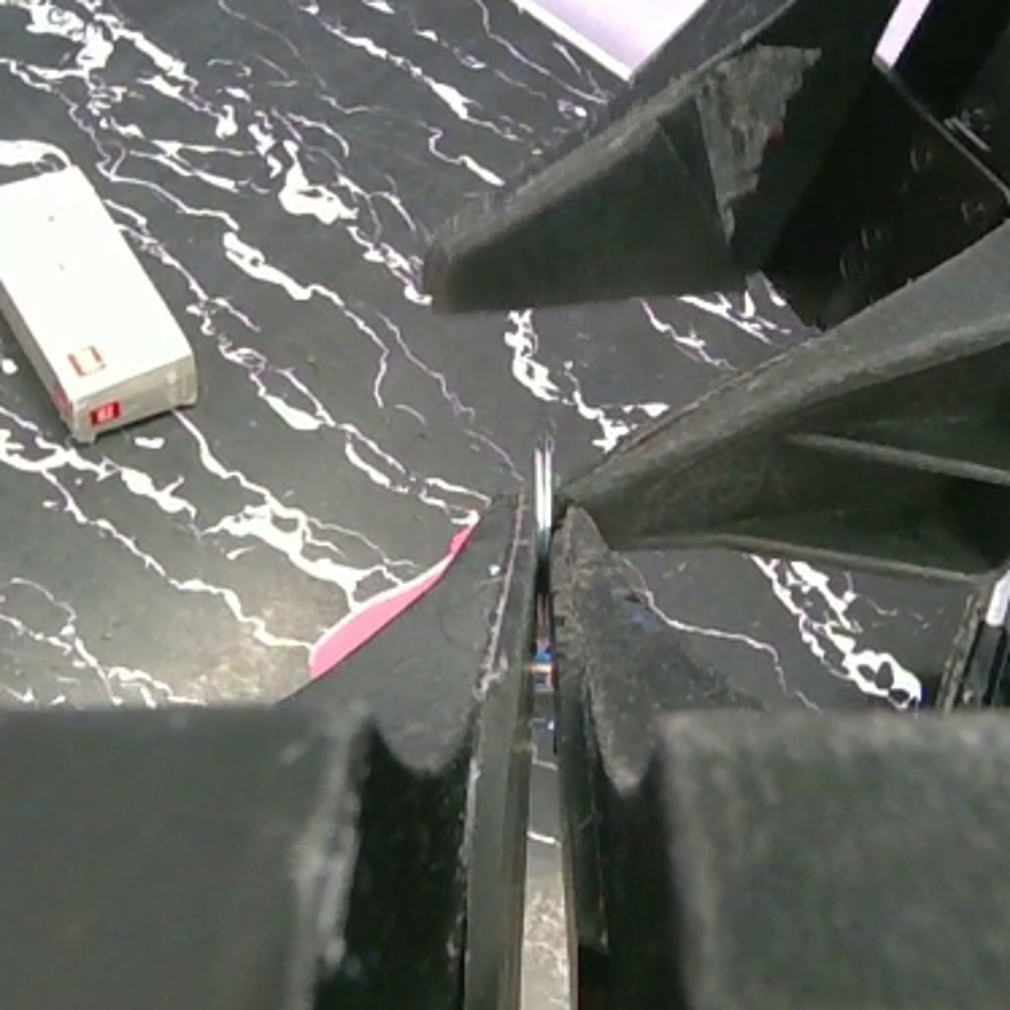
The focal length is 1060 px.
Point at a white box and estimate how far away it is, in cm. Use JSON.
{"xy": [103, 344], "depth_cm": 43.5}
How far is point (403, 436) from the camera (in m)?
0.503
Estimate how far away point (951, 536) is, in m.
0.174
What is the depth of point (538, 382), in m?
0.547
